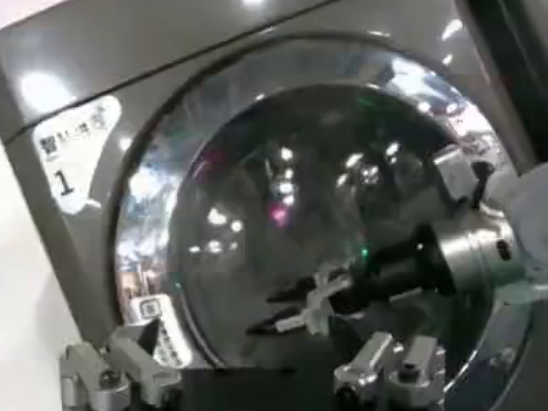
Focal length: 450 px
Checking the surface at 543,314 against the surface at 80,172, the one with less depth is the surface at 80,172.
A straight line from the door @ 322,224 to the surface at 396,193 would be 0.115 m long.
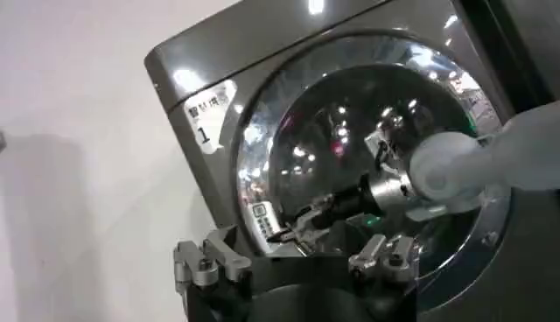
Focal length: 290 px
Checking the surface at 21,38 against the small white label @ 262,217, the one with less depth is the small white label @ 262,217.
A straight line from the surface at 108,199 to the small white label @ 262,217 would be 1.020 m long.
